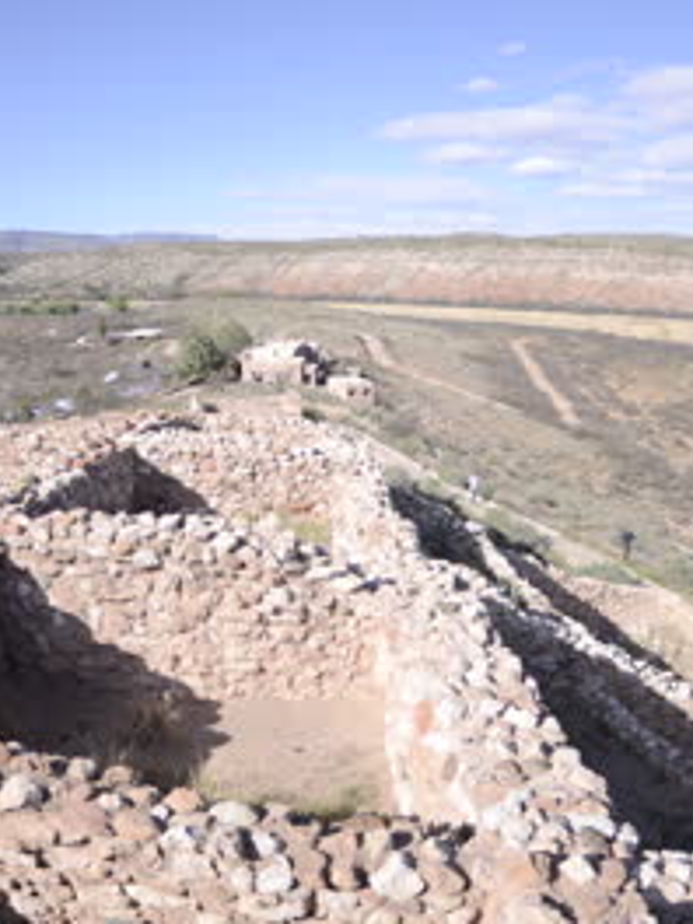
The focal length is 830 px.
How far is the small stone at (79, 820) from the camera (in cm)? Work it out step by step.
Edges: (57, 821), (108, 821)
Actual size ≈ 22.1 cm
Apparent size = 108 - 57 = 51 px
Distance from the camera = focal length * actual size / apparent size = 830 * 22.1 / 51 = 359.7 cm
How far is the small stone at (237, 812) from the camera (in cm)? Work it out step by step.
Edges: (210, 808), (259, 819)
Actual size ≈ 22.1 cm
Apparent size = sqrt((259 - 210)^2 + (819 - 808)^2) = 50 px
Distance from the camera = focal length * actual size / apparent size = 830 * 22.1 / 50 = 366.9 cm
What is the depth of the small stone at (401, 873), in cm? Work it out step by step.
Edges: (386, 856), (415, 898)
Actual size ≈ 20.5 cm
Apparent size = sqrt((415 - 386)^2 + (898 - 856)^2) = 51 px
Distance from the camera = focal length * actual size / apparent size = 830 * 20.5 / 51 = 333.6 cm
